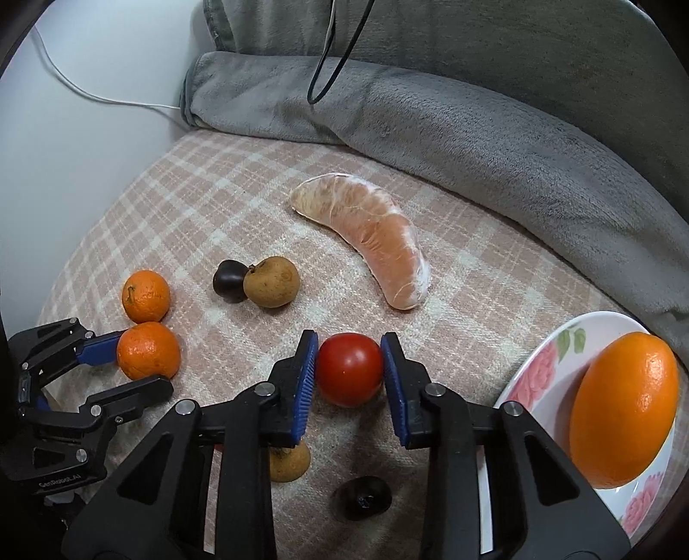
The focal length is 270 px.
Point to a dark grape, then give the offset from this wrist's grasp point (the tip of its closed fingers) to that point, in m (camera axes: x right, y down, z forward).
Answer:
(229,281), offset (-0.066, -0.031, 0.009)

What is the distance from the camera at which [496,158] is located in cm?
13.4

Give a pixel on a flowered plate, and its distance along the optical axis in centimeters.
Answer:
(538, 366), 8.5 centimeters

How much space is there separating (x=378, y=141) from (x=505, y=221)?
11.2 cm

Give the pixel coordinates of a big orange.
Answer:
(622, 409)

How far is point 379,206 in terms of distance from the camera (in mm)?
143

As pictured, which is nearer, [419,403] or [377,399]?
[419,403]

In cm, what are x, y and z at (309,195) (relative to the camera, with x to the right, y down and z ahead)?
(-2.4, -4.9, 16.6)

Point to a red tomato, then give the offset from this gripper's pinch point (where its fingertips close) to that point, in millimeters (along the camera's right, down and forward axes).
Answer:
[350, 369], offset (0, 2, -29)

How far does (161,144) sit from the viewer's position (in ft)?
0.902

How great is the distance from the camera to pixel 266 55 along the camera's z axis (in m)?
0.221

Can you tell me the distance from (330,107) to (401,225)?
0.125 m

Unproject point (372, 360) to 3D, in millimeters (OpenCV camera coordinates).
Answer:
(11, 36, 104)

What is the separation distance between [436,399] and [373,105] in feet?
0.608

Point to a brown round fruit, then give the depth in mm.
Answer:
[271, 281], 127 mm

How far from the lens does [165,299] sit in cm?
14.2

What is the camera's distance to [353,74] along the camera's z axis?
167 millimetres

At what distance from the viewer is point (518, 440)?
5.0 centimetres

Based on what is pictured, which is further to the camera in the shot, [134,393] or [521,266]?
[521,266]

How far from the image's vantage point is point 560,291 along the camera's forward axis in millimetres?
131

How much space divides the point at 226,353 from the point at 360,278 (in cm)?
8.7

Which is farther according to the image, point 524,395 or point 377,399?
point 377,399

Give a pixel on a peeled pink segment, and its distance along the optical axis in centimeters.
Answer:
[366,237], 14.8 centimeters
